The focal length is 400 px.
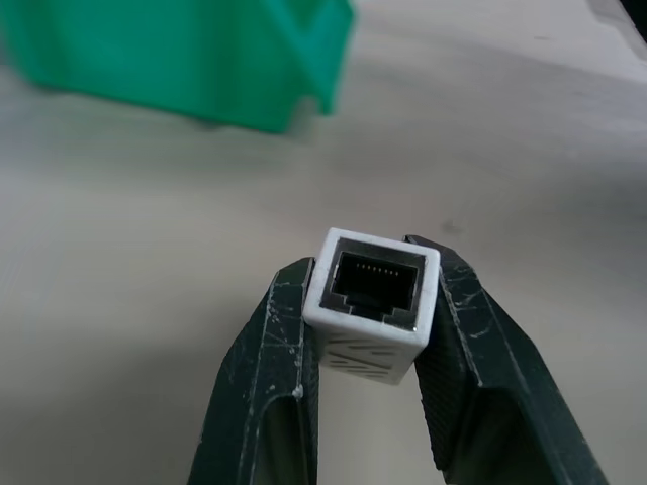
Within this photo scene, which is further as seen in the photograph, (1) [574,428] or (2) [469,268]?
(2) [469,268]

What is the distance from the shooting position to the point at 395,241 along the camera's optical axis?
7.7 cm

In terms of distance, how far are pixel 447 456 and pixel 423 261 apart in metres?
0.033

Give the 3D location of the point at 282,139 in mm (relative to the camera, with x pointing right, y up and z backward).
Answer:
(-21, 53, -201)

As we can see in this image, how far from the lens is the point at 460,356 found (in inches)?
2.37

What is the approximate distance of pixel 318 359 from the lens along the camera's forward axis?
0.082 metres

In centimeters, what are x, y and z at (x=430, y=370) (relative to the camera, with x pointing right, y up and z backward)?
(1.9, -2.3, -7.1)

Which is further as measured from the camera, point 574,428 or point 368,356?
point 368,356

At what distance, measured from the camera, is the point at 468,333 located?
63 millimetres

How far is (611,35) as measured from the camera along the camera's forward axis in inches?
14.74

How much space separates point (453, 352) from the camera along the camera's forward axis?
0.062 metres

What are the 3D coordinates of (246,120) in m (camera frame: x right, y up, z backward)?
(-0.039, 0.062, -0.200)

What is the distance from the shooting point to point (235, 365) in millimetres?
61

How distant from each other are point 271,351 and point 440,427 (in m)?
0.031

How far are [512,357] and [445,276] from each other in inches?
0.75

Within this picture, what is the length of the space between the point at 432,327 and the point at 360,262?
0.058 feet

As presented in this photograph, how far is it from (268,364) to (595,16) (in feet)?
1.707

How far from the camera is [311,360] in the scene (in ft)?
0.216

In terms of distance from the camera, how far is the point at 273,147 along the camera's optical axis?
0.643 ft

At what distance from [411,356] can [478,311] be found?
0.046ft
